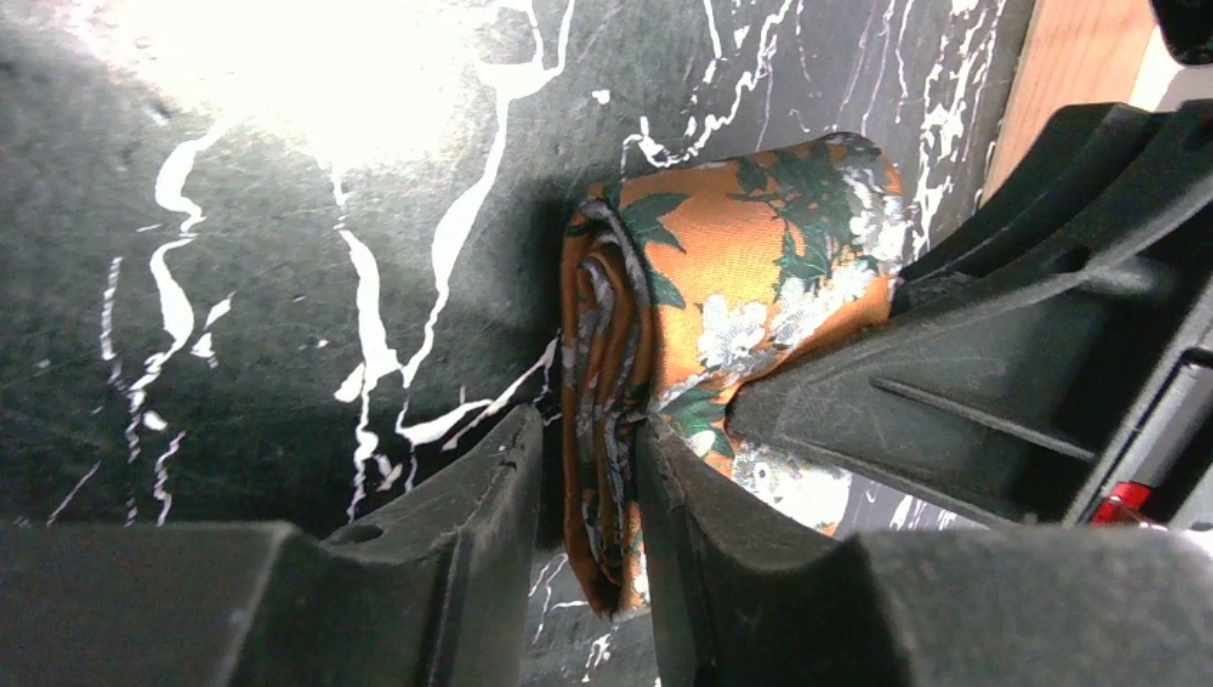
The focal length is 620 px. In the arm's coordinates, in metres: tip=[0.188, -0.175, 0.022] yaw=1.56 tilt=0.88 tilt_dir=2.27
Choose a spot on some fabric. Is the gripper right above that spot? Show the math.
Fabric: at (730, 258)
Where the gripper would land: (585, 423)
Gap right in the image ~ 0.014 m
Gap up in the image ~ 0.043 m
Image right, in the arm's axes = (cos(yaw), sin(yaw)) = (cos(1.56), sin(1.56)) = (0.011, 1.000)
Image up, in the arm's axes = (-sin(yaw), cos(yaw)) = (-1.000, 0.011)
Move = gap right * image right + gap up * image up = 0.014 * (0.011, 1.000) + 0.043 * (-1.000, 0.011) = (-0.043, 0.014) m
Goal = tip + move = (0.188, -0.175) + (-0.043, 0.014) = (0.145, -0.161) m
Distance to move = sqrt((-0.043)**2 + 0.014**2) = 0.045 m
Lined up (within 0.02 m)? 0.045 >= 0.02, so no
